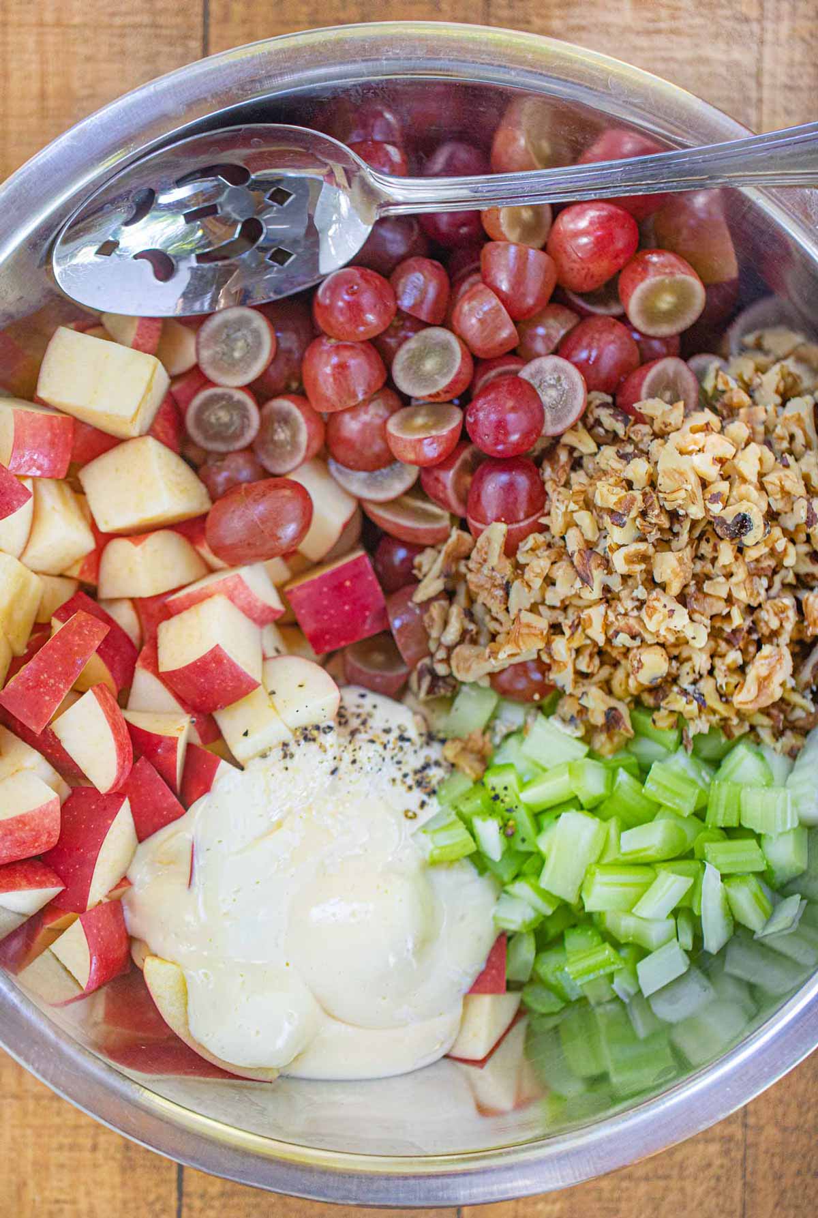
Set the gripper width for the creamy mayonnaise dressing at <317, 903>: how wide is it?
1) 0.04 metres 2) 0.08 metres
2
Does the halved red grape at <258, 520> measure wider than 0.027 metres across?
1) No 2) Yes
1
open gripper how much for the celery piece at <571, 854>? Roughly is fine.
0.01 metres
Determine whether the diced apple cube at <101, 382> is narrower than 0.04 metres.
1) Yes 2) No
1
